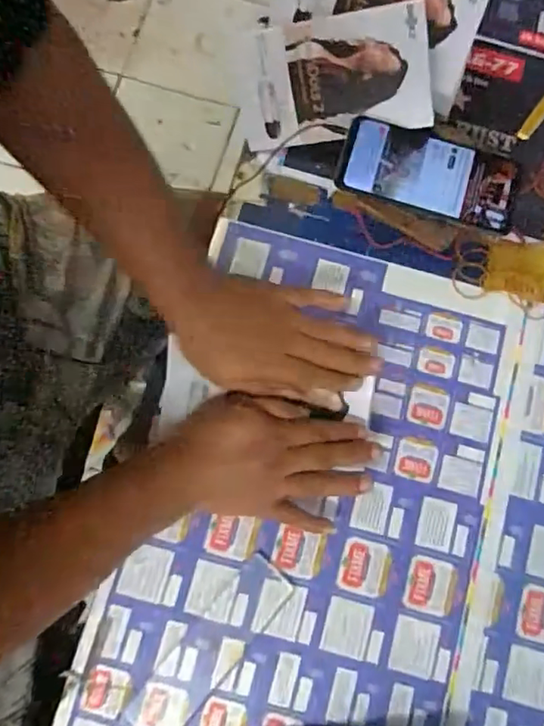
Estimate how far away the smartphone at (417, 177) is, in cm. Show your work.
Edges: (345, 152), (514, 196)
Real size parallel to the image plane ≈ 15.7 cm
Apparent size = √((514 − 345)² + (196 − 152)²) = 175 px
Focal length ≈ 560 px
Depth = focal length × real size ÷ apparent size = 560 × 15.7 ÷ 175 = 50.2 cm
